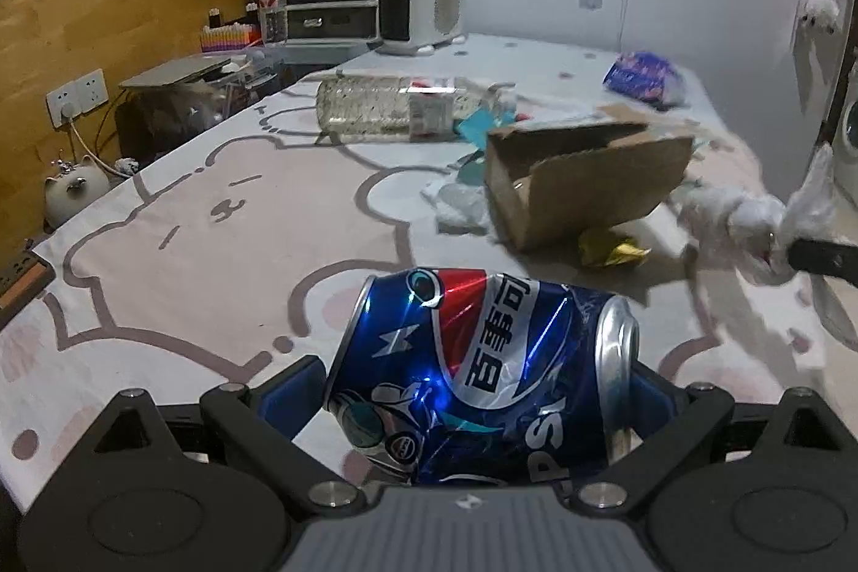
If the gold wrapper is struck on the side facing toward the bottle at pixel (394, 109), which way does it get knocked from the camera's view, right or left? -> Right.
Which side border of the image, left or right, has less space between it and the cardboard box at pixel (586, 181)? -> Right.
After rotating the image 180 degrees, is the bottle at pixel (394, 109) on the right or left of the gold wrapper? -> Right.
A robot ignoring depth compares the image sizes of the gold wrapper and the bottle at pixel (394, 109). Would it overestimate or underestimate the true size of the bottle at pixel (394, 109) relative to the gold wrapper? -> Underestimate.
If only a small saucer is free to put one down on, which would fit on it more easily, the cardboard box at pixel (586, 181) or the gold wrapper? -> The gold wrapper.
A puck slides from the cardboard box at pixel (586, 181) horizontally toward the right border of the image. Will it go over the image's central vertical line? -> No.
